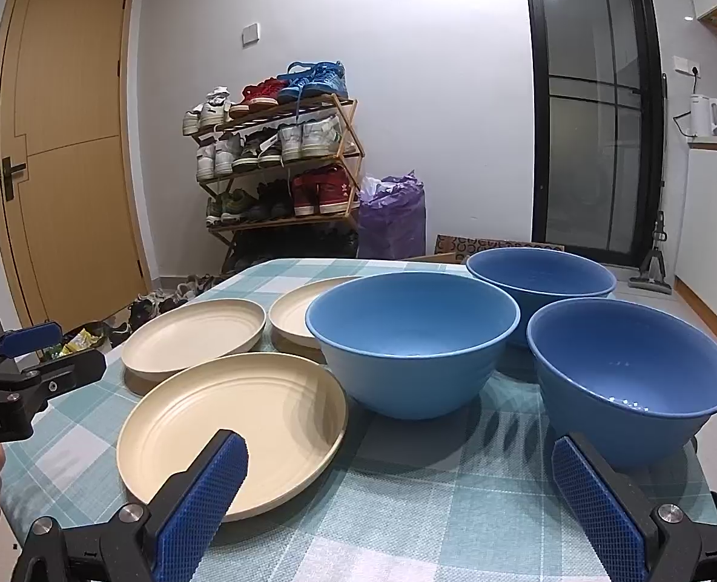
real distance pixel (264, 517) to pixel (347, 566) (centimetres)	6.6
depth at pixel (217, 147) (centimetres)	132.0
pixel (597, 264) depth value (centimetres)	37.0
